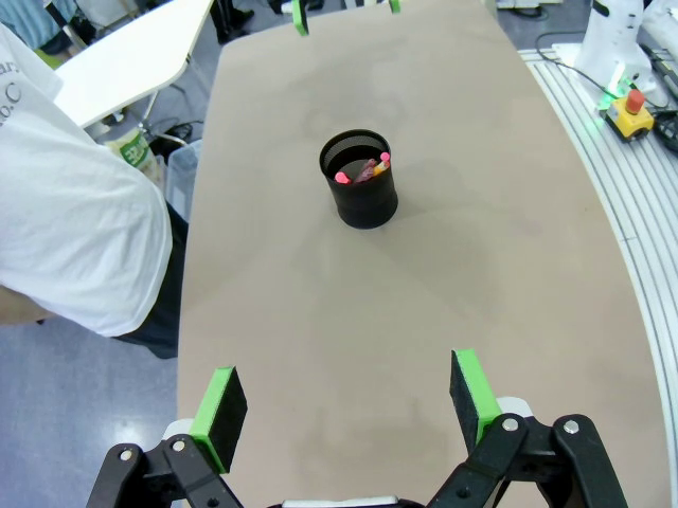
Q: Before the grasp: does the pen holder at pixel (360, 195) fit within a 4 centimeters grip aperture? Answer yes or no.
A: no
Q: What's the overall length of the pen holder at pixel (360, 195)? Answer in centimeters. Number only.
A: 12.7
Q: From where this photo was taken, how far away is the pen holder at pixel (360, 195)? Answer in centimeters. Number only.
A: 42.7
